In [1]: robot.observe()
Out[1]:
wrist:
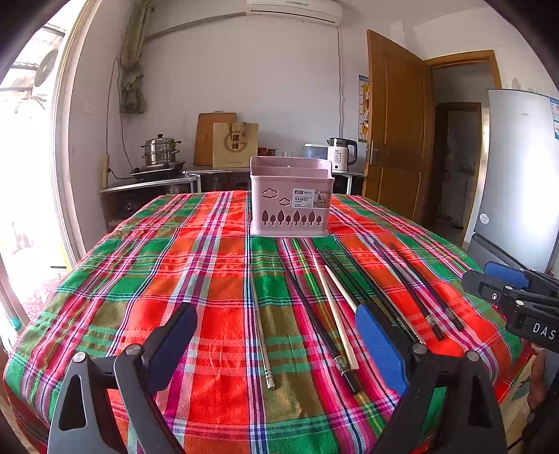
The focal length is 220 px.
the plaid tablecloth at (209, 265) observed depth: 28.8cm
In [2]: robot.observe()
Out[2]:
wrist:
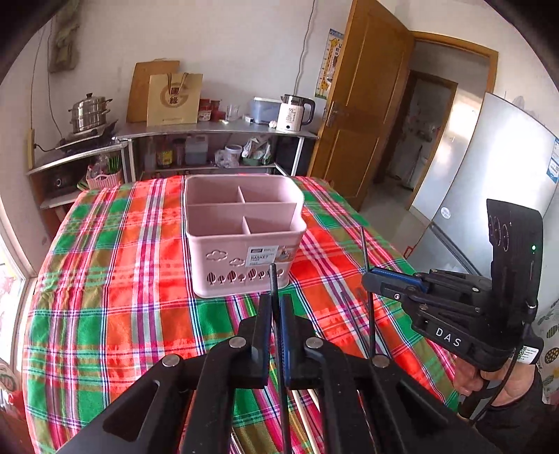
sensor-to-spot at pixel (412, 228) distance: 221.9cm
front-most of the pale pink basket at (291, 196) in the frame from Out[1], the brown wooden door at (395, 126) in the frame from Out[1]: The pale pink basket
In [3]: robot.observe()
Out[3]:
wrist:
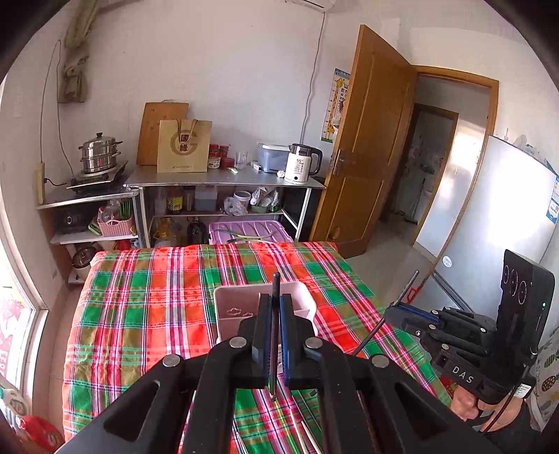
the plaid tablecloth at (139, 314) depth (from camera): 36.7cm
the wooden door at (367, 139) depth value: 129.9cm
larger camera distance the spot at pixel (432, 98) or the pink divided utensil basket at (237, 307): The spot at pixel (432, 98)
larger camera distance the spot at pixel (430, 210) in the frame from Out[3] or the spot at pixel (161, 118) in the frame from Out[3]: The spot at pixel (430, 210) in the frame from Out[3]
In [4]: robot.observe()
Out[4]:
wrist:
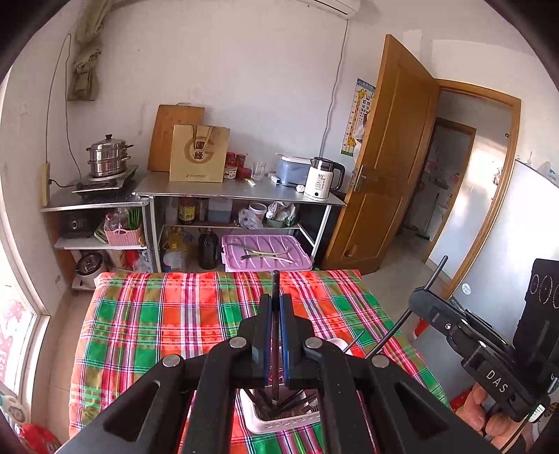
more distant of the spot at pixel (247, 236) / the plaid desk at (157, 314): The spot at pixel (247, 236)
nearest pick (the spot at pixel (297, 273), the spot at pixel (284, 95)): The spot at pixel (297, 273)
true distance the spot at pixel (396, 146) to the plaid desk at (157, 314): 158.9cm
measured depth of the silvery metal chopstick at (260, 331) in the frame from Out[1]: 18.9cm
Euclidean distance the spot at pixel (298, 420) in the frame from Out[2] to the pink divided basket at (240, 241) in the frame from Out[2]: 22.0cm
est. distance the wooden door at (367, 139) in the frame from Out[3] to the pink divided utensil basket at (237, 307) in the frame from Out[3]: 146.0cm
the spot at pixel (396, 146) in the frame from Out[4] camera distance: 121.1cm
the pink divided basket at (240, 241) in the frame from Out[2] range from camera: 24.1cm
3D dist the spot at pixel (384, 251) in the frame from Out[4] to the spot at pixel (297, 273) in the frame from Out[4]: 158.8cm
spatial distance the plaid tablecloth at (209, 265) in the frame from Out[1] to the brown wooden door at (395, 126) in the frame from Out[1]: 166.7cm
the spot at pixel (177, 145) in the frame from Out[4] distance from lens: 94.9cm
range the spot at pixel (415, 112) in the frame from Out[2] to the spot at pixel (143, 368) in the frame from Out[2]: 407.7cm
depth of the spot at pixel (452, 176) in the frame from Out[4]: 264.8cm
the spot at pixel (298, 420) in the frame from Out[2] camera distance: 18.2cm
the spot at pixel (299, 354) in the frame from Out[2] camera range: 7.3cm
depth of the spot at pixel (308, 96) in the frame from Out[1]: 147.0cm
